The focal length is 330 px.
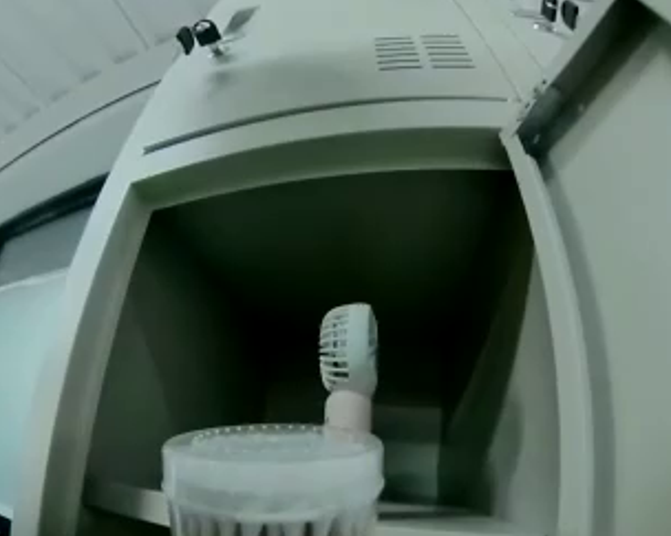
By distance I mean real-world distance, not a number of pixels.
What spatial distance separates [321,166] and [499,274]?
0.523 feet

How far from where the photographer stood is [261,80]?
0.847ft

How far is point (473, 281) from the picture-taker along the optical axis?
35.0cm

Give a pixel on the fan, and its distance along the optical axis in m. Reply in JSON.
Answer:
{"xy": [345, 369], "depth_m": 0.184}

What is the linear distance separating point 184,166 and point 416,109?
14.8 cm

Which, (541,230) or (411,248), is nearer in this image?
(541,230)

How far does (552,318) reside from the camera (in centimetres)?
12.5

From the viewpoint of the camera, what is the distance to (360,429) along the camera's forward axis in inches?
6.84

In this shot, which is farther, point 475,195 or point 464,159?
point 475,195

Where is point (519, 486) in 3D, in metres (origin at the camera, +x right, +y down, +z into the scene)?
(0.121, 0.123, 0.166)

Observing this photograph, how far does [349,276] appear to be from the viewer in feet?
1.187

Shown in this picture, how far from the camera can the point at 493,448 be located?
227mm

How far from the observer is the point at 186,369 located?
0.295 m

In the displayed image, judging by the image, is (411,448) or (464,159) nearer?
(464,159)

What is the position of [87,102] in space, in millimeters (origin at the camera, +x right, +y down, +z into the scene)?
(-1066, -853, 1323)

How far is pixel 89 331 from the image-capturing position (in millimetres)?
168

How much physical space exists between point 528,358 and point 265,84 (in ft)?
0.854

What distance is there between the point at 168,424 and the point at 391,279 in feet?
0.885
